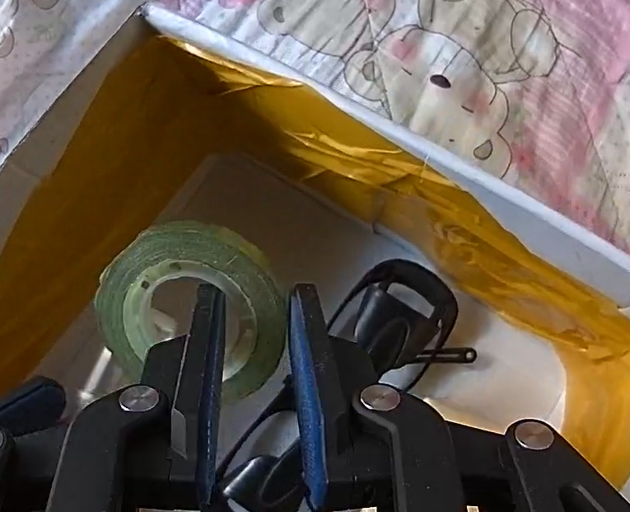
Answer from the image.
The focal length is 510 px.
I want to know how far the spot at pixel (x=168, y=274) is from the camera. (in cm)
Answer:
11.4 cm
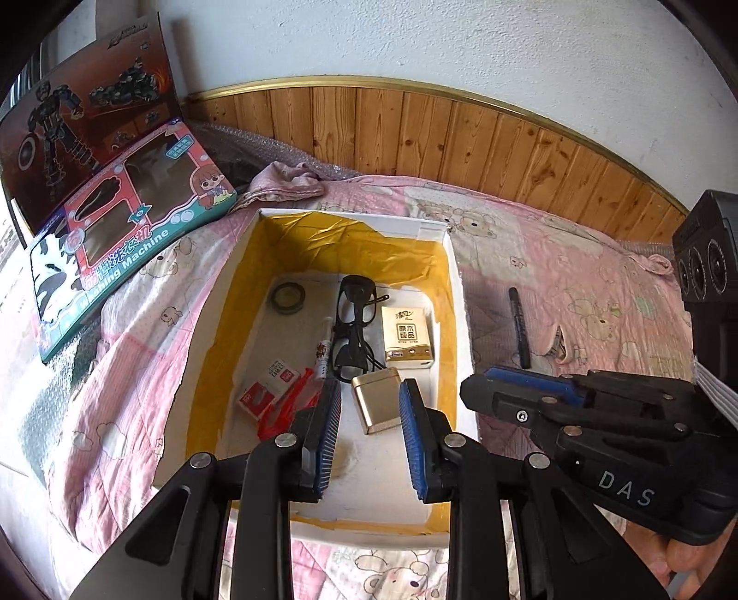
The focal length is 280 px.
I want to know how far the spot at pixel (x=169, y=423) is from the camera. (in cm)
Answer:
16.1 cm
